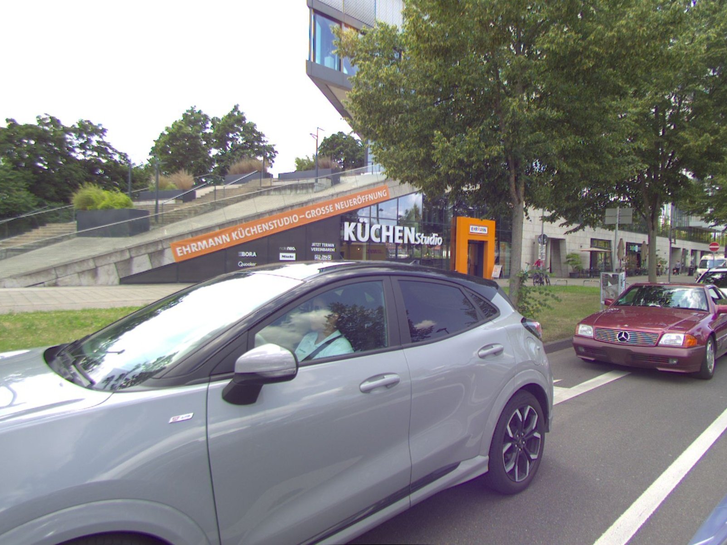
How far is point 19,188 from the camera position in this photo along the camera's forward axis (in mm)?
35518

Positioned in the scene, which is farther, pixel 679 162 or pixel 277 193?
pixel 277 193

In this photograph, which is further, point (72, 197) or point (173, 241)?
point (72, 197)

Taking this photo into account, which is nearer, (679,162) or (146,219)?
(679,162)

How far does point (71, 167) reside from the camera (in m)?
39.6

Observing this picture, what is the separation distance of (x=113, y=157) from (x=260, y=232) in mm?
32084

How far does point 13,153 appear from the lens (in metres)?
40.3

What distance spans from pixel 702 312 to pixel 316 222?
1810 centimetres

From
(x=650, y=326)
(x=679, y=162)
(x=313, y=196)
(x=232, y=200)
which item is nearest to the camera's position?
(x=650, y=326)

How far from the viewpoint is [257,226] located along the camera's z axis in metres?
20.9

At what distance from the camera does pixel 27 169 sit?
1532 inches

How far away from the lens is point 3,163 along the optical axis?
41913 mm

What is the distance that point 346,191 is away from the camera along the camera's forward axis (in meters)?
23.8

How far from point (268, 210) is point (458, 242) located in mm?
13191

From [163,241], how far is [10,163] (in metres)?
27.3

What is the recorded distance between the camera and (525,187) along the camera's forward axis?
11652 mm

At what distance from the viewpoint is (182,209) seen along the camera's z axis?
78.4ft

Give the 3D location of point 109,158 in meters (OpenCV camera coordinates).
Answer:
(-24.65, -10.71, 44.93)

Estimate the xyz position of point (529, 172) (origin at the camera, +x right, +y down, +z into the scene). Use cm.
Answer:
(420, -244, 1120)

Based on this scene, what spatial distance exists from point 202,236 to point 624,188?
1733cm

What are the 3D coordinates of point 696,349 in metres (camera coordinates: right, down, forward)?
(4.38, 0.97, 5.76)

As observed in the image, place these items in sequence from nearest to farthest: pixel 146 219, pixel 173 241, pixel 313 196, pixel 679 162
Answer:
pixel 679 162 < pixel 173 241 < pixel 146 219 < pixel 313 196

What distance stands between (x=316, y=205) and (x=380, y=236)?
14.5 feet
